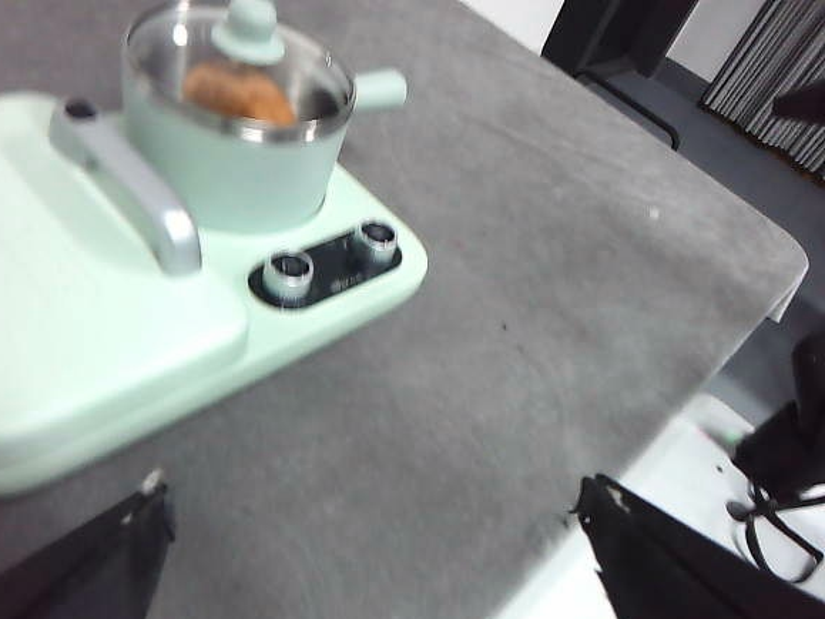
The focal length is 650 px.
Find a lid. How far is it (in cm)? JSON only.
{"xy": [231, 67], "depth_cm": 42.9}
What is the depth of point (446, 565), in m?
0.413
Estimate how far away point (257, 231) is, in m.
0.466
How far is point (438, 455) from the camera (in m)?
0.465
